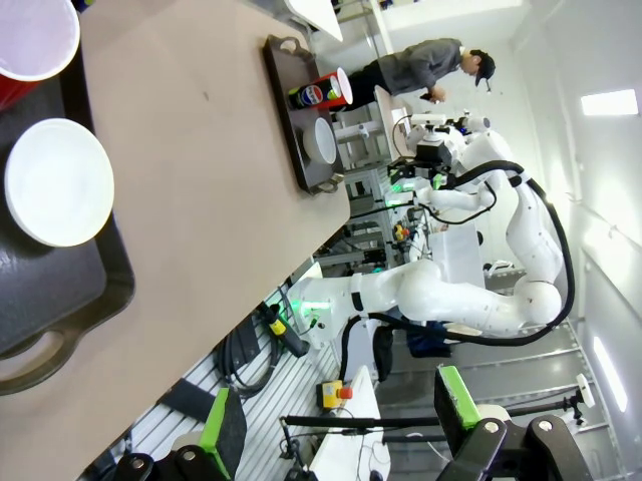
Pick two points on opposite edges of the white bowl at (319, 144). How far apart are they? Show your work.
True size ≈ 10.5 cm
Edges: (314, 124), (325, 164)
Apparent size = √((325 - 314)² + (164 - 124)²) = 41 px
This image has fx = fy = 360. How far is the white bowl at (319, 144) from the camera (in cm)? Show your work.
Depth = focal length · true size / apparent size = 360 · 10.5 / 41 = 92.2 cm
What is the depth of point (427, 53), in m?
2.08
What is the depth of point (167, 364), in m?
0.40
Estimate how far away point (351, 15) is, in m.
3.21
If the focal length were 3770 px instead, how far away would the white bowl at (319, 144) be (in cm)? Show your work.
Depth = focal length · true size / apparent size = 3770 · 10.5 / 41 = 965.5 cm
